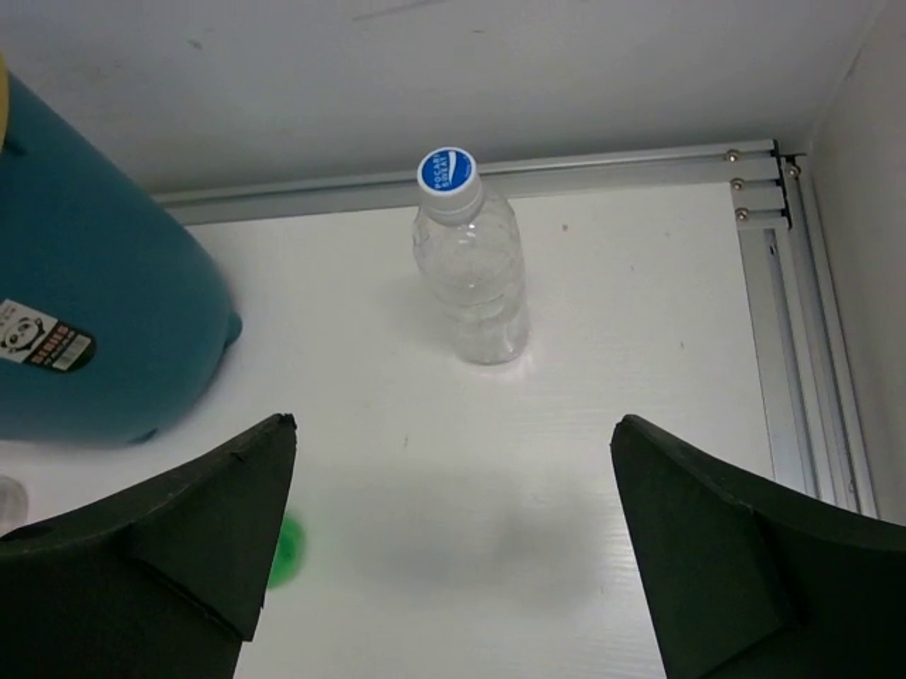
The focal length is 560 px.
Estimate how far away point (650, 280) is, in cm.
45.0
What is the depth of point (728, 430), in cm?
40.5
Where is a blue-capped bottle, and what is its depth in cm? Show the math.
Pixel: (467, 244)
Edge pixels: (417, 264), (521, 247)
Size in the image = √((521 - 417)² + (264 - 247)²) = 105 px
True size ≈ 6.0 cm
Depth = focal length · true size / size in the image = 560 · 6.0 / 105 = 32.0 cm
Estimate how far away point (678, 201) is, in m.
0.467
